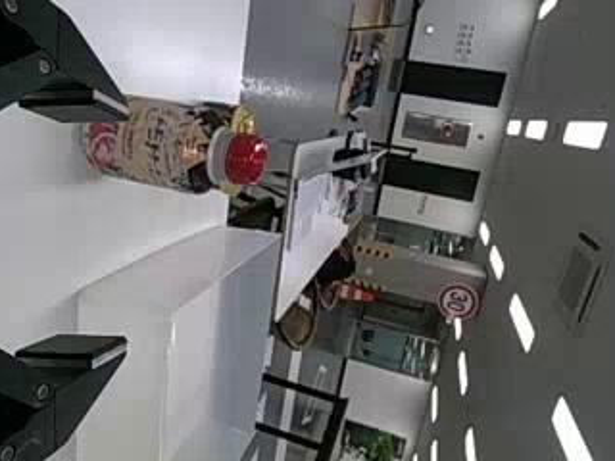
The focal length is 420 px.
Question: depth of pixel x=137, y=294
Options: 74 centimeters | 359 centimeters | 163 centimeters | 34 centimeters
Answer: 34 centimeters

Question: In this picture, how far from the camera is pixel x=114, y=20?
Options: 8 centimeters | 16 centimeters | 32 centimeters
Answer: 32 centimeters

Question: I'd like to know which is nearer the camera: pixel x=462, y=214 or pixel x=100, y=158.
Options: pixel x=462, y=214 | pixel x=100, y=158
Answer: pixel x=100, y=158

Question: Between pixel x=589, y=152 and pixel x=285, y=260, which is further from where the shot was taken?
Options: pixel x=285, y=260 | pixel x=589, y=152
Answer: pixel x=589, y=152

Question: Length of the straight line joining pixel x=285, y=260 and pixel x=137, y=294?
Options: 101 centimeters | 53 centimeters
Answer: 101 centimeters

